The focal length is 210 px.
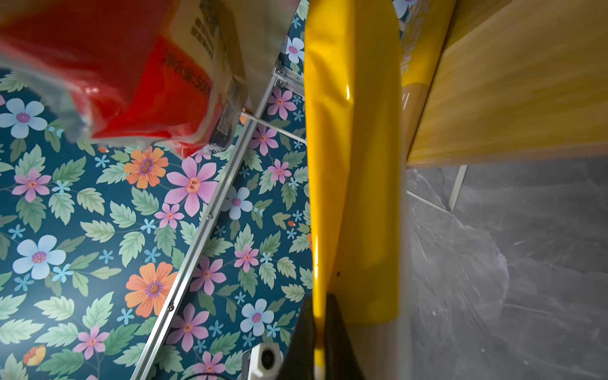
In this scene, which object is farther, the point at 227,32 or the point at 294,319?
the point at 227,32

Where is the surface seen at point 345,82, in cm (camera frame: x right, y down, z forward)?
(1.1, -3.9, 8.8)

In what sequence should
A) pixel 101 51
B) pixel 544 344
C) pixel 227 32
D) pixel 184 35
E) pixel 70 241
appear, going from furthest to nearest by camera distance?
pixel 70 241, pixel 544 344, pixel 227 32, pixel 184 35, pixel 101 51

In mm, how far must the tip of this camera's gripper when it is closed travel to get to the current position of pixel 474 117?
162

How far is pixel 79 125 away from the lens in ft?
0.246

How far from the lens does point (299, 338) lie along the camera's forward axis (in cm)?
7.2

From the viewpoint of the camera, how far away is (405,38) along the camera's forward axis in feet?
0.902

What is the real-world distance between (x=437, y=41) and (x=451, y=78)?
0.062m

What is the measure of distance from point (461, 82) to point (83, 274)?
784 millimetres

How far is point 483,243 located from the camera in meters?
0.277

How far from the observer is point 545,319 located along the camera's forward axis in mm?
200

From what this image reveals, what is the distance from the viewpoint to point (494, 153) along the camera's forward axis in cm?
13.2

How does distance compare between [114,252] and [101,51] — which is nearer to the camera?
[101,51]

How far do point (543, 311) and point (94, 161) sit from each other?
846 millimetres

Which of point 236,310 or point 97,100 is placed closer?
point 97,100

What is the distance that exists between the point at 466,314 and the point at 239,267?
1.704 feet

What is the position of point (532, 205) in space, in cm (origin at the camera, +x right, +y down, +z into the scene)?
(24.3, 2.3, 24.2)

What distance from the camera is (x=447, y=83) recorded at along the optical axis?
0.655 feet

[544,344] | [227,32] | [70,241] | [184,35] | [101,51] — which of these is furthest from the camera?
[70,241]

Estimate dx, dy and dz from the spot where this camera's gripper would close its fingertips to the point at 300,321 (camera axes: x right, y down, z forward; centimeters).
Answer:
(-0.5, -0.2, -1.5)

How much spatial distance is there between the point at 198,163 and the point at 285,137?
254mm

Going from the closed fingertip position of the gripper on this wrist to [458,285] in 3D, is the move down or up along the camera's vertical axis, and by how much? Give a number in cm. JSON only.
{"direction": "down", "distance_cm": 7.9}

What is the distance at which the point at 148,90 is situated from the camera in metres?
0.086

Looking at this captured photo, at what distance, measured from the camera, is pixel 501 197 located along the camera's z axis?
277mm

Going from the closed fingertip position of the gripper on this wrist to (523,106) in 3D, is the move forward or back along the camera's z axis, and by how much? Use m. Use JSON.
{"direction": "forward", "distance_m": 0.031}

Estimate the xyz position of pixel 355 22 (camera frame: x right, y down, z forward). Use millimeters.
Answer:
(15, -63, 88)

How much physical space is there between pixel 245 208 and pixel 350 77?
57.5 cm
